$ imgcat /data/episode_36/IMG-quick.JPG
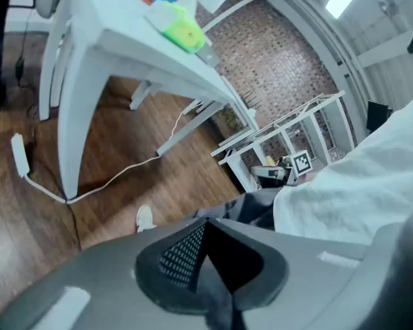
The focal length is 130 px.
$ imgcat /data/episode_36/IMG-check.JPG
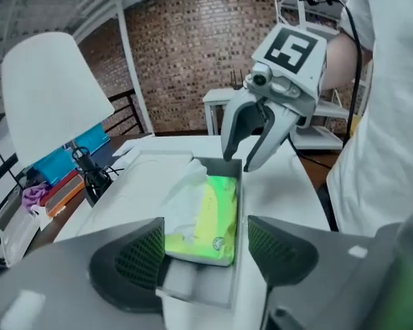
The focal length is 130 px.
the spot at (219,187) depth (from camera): 20.1 centimetres
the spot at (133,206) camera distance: 18.7 centimetres
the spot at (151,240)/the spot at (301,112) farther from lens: the spot at (301,112)
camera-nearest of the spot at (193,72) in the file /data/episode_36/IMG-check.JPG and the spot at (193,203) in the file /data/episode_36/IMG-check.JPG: the spot at (193,203) in the file /data/episode_36/IMG-check.JPG
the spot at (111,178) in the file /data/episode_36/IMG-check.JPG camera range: 32.4 centimetres
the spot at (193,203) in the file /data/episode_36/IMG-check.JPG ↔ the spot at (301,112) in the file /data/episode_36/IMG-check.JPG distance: 18.5 centimetres
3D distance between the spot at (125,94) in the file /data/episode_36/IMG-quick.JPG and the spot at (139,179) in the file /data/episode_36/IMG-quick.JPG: 89.0 centimetres
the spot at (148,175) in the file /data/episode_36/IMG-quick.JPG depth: 92.9 centimetres
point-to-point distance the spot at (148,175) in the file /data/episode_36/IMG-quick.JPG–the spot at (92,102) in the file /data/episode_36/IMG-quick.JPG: 84.1 centimetres
